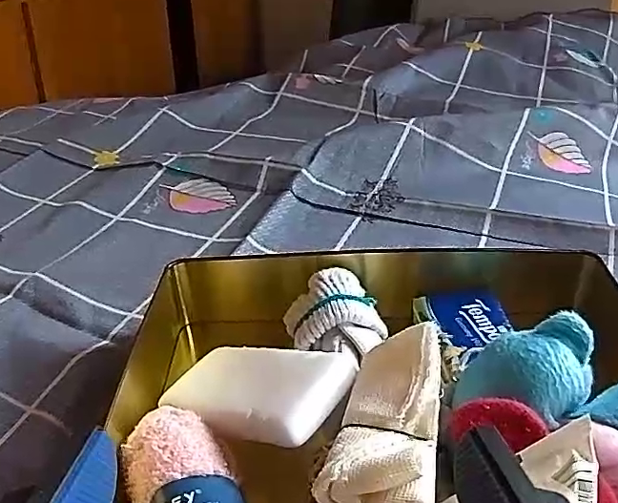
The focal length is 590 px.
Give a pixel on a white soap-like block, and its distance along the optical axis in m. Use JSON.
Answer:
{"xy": [264, 394], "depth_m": 0.276}

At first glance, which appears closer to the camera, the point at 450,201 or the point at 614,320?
the point at 614,320

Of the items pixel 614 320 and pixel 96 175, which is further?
pixel 96 175

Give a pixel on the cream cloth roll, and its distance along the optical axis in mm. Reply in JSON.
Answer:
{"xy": [388, 428], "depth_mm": 243}

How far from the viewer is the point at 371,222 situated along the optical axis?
0.483 meters

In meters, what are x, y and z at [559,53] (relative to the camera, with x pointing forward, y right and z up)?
(0.756, 0.361, 0.285)

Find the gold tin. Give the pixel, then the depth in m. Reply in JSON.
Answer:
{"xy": [145, 370], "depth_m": 0.305}

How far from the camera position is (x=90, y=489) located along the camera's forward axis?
0.095 metres

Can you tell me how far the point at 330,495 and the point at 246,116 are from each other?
1.786 feet

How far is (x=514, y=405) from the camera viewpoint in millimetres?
239

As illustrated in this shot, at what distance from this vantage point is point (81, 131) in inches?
26.21

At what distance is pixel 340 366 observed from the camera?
28.2cm

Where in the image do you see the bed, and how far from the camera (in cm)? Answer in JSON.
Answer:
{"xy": [126, 217], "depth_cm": 51.0}

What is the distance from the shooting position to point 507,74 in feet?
2.349

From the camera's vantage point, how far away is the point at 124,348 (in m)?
0.366

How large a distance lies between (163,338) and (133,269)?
0.122m

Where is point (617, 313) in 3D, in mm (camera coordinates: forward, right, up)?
(314, 184, -35)

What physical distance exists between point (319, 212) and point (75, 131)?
381 millimetres

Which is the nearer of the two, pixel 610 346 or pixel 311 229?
pixel 610 346

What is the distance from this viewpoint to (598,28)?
855mm

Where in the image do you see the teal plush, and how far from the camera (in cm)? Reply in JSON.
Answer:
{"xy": [536, 370], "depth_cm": 25.1}

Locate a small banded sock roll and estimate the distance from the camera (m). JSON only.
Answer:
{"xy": [331, 307], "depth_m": 0.322}

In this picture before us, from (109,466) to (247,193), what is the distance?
16.97 inches
